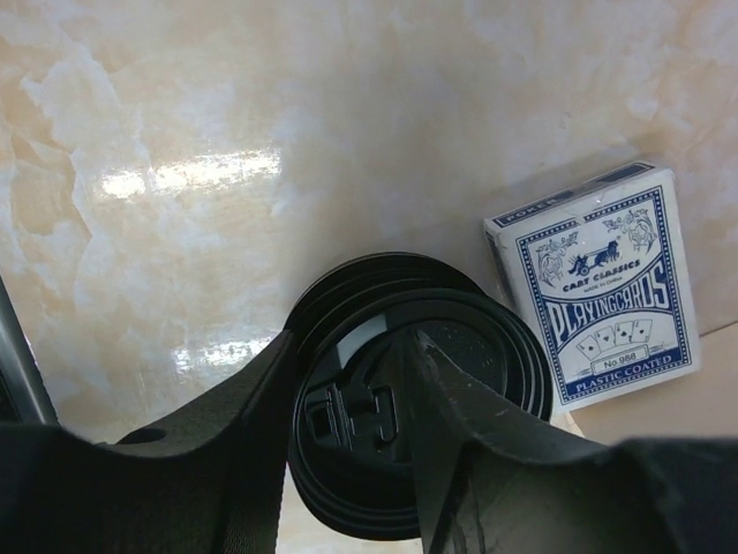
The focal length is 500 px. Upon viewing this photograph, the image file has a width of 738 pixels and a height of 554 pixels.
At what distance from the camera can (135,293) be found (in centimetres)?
20.6

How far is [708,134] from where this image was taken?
0.643ft

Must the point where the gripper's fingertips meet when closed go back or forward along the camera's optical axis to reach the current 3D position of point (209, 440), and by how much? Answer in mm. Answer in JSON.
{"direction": "back", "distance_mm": 82}

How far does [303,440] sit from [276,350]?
5.4cm

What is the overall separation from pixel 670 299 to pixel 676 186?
0.045 m

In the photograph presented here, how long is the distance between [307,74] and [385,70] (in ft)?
0.093

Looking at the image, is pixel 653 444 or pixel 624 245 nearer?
pixel 653 444

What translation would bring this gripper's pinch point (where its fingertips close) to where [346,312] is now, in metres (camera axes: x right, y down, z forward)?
(-0.002, -0.008, 0.018)

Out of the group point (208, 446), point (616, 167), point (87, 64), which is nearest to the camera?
point (208, 446)

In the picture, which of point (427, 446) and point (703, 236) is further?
point (703, 236)

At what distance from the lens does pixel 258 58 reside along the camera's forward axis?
176 millimetres

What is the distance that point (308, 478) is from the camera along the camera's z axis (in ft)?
0.543

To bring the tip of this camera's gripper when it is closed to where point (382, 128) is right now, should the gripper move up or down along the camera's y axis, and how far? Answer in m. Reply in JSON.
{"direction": "up", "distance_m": 0.075}

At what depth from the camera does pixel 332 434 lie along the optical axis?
16.9cm

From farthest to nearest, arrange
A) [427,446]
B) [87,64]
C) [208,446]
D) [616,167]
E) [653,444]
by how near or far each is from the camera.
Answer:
[616,167] → [87,64] → [427,446] → [208,446] → [653,444]

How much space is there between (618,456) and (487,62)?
17.2cm

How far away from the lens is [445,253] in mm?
207

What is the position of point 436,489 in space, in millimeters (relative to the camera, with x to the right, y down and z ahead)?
(13, 40, 94)

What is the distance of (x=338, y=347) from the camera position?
0.529 ft

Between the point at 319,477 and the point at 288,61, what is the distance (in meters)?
0.146

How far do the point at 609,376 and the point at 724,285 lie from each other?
6.6 cm

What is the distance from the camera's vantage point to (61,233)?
7.65 inches

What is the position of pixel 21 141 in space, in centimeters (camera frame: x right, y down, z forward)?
(-13.1, -5.1, 18.1)

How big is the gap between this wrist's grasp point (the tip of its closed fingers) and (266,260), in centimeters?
7.1

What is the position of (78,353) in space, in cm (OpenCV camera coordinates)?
(-12.9, 3.4, 21.4)

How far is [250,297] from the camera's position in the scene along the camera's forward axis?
0.687 feet

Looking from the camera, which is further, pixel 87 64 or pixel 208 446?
pixel 87 64
